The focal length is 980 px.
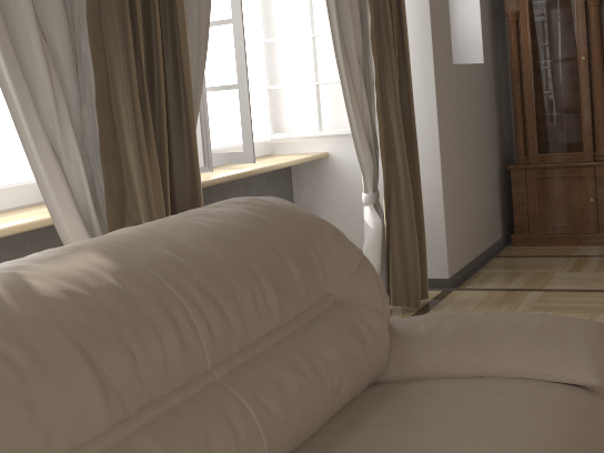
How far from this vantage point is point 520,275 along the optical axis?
577 cm

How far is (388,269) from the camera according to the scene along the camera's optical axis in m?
5.02

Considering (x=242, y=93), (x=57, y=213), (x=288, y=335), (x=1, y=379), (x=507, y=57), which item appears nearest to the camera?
(x=1, y=379)

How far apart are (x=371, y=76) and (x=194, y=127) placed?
213cm

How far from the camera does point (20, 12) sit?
2.47 metres

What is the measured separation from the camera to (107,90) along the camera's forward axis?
271 cm

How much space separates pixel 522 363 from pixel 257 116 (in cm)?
366

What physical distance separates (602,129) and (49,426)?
564 centimetres

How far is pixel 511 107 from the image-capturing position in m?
7.24

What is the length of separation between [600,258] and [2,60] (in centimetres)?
455

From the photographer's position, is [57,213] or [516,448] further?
[57,213]

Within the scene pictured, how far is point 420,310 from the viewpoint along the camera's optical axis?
5092mm

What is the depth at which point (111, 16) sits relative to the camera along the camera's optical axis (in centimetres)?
267

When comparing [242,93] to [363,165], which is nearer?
[242,93]

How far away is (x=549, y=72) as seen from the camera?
656cm

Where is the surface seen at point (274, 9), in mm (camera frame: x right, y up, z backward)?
(-159, 1269, -5694)

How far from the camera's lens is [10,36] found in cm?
250

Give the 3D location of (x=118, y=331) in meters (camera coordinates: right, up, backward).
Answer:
(-0.30, -0.17, -1.58)

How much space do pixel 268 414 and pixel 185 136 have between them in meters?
1.43

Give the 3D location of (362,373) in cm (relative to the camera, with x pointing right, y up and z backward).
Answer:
(13, -32, -221)

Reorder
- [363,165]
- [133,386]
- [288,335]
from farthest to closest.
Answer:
[363,165] > [288,335] > [133,386]

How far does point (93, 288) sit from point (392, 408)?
0.77 meters

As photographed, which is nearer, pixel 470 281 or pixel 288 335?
pixel 288 335
